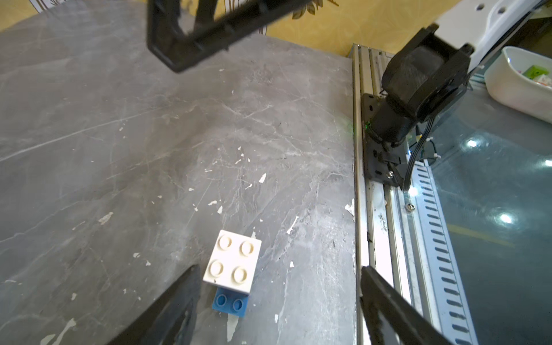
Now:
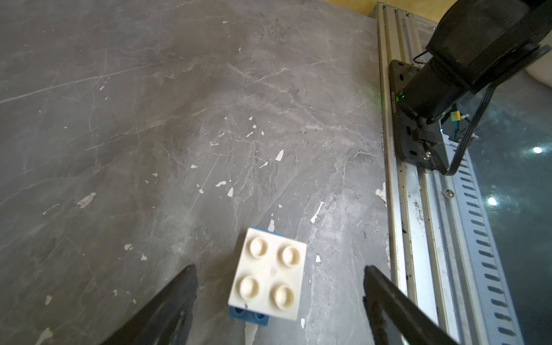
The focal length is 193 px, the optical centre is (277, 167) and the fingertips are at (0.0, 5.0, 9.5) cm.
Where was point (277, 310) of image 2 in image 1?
[236, 284]
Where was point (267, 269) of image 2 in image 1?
[231, 257]
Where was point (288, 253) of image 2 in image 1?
[247, 246]
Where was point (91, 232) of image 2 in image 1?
[108, 243]
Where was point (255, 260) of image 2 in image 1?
[223, 251]
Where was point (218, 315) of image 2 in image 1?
[205, 310]
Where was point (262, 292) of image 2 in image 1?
[226, 272]
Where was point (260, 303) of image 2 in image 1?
[224, 279]
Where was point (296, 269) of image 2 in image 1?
[251, 257]
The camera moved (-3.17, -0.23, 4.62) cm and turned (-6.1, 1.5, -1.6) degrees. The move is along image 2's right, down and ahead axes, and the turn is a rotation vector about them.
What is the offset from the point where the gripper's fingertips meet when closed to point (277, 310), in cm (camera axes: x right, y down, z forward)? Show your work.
In image 1: (236, 284)
Lens distortion: small
Without the rotation = (236, 284) rotated by (6.1, -1.5, 1.6) degrees = (230, 257)
Disparity in y = 257 - 310 = -53 px
Pixels from centre = 257 - 167 = 90 px
Depth = (focal length * move down - pixels from centre * move ahead) / disparity = (193 * (-0.23) - 90 * 4.62) / (-53) = (-44.39 - 415.8) / (-53) = -460.19 / (-53) = 8.7 cm
Right of the camera ≈ 0.0 cm
Down from the camera ≈ 6.0 cm
Offset = (right, down, depth) - fingertips = (0.0, 6.0, 8.7) - (0.0, 5.0, 9.5) = (0.0, 1.0, -0.8) cm
Between the fingers? yes
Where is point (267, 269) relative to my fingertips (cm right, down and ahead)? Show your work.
In image 1: (231, 257)
Lens distortion: small
Without the rotation = (231, 257) rotated by (6.1, -1.5, 1.6) degrees = (226, 232)
Disparity in x = 226 - 267 = -41 px
Pixels from centre = 226 - 277 = -51 px
Depth = (focal length * move right - pixels from centre * move ahead) / disparity = (193 * (-3.17) - (-51) * 4.62) / (-41) = (-611.81 - (-235.62)) / (-41) = -376.19 / (-41) = 9.2 cm
Right of the camera ≈ -0.5 cm
Down from the camera ≈ 4.5 cm
Offset = (right, down, depth) - fingertips = (-0.5, 4.5, 9.2) - (0.0, 5.0, 9.5) = (-0.5, -0.5, -0.3) cm
Between the fingers? yes
